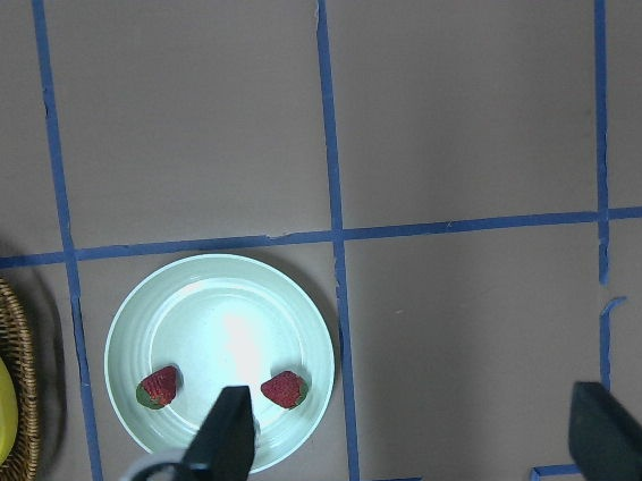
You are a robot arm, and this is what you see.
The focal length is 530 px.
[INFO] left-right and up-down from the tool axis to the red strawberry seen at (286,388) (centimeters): left 9.2, down 12.3
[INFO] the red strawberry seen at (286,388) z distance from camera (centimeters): 45.8
